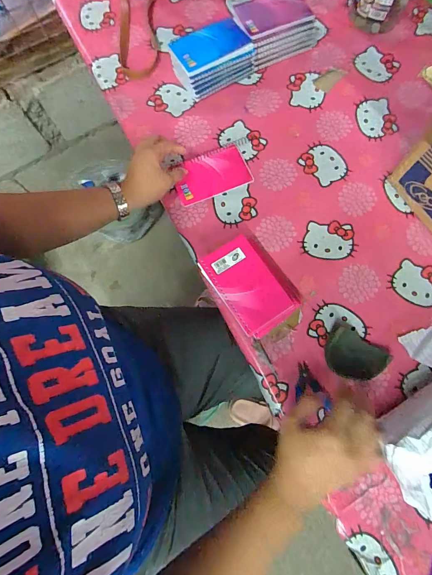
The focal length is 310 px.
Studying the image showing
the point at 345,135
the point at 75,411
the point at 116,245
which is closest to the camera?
the point at 75,411

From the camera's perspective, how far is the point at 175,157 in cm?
55.6

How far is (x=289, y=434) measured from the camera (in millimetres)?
353

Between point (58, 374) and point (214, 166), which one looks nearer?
point (58, 374)

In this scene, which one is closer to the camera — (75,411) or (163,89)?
(75,411)

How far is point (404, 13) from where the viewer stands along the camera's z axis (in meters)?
0.613

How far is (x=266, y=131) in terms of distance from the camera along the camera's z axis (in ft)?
1.868

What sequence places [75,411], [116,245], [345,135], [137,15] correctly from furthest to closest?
[116,245], [137,15], [345,135], [75,411]

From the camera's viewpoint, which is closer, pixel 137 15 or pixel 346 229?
pixel 346 229

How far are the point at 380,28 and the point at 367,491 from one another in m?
0.827

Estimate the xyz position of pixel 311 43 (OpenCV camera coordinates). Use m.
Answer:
(0.187, -0.478, 0.595)

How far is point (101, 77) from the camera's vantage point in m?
0.600

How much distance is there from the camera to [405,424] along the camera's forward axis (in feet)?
1.258

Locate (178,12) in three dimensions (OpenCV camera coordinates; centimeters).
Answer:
(-7.7, -57.0, 63.2)

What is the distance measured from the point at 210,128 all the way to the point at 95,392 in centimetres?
50.4

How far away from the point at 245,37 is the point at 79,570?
72.1cm

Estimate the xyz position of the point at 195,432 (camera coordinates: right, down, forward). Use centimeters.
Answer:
(-3.7, 26.4, 57.7)

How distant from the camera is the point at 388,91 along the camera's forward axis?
574mm

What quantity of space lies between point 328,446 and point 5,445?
29.0cm

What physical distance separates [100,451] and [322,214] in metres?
0.469

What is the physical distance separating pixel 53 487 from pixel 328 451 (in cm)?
25.7

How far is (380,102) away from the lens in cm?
57.0

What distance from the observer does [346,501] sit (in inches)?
16.83
